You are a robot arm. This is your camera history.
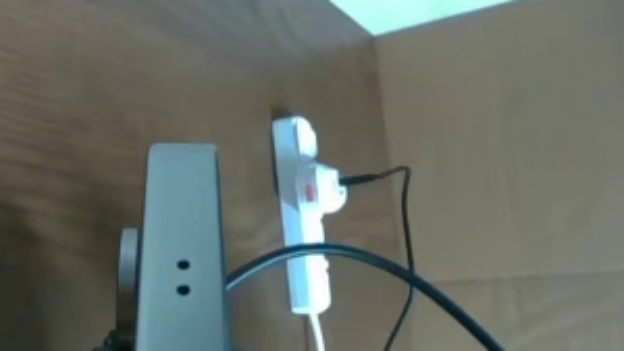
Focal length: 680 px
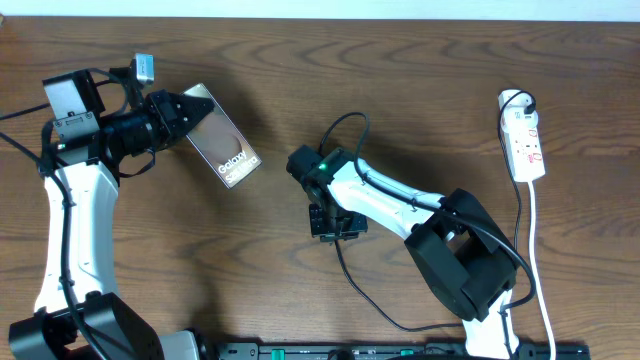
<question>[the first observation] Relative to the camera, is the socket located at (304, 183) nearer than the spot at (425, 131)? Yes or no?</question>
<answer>Yes</answer>
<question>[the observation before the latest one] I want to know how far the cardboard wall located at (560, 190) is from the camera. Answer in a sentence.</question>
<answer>Its depth is about 104.1 cm.</answer>
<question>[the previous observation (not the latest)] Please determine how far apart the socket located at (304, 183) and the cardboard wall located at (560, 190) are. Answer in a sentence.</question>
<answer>It's about 49.5 cm.</answer>
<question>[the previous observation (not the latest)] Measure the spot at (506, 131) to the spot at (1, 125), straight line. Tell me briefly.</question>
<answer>Roughly 84.3 cm.</answer>
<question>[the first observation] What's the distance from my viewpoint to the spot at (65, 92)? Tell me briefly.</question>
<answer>Depth: 43.4 cm.</answer>
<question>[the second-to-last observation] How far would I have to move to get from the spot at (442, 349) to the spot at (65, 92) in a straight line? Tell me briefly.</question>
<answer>Estimated: 82.9 cm.</answer>
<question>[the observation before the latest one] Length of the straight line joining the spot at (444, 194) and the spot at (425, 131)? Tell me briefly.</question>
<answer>Best guess: 10.3 cm.</answer>
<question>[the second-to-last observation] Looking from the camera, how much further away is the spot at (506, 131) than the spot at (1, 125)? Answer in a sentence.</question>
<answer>That's about 70.0 cm.</answer>
